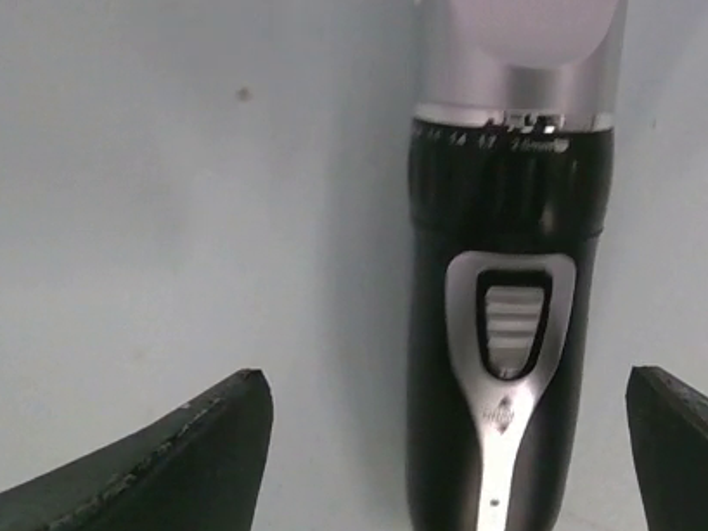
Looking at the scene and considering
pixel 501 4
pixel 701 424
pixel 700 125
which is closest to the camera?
pixel 701 424

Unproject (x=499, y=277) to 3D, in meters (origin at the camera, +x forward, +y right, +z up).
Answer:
(0.135, 0.027, -0.002)

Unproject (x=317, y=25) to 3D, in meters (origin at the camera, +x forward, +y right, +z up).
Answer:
(0.162, -0.007, 0.051)

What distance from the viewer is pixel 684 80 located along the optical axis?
160 mm

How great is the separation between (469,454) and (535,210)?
0.05 metres

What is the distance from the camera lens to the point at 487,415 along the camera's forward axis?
0.14 metres

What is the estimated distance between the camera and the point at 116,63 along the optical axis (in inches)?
6.55

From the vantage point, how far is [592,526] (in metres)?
0.20

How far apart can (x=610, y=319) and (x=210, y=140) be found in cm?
10.3

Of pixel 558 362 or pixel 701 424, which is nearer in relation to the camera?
pixel 701 424

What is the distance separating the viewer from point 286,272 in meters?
0.18

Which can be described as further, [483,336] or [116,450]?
[483,336]

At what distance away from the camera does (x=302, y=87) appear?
0.17 meters

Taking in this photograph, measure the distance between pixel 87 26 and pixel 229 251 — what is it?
0.06m

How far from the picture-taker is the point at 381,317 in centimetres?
18.1

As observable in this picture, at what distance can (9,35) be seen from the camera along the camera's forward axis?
166 millimetres

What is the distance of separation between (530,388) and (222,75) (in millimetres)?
93

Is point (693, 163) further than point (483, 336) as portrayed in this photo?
Yes

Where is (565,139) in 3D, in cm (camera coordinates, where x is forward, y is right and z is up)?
(13.0, 3.8, 2.2)

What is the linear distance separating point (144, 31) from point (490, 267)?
3.50 inches

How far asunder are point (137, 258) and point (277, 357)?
4.0 centimetres

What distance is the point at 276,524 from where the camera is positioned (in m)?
0.20

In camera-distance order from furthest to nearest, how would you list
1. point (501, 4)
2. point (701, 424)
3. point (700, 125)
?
1. point (700, 125)
2. point (501, 4)
3. point (701, 424)
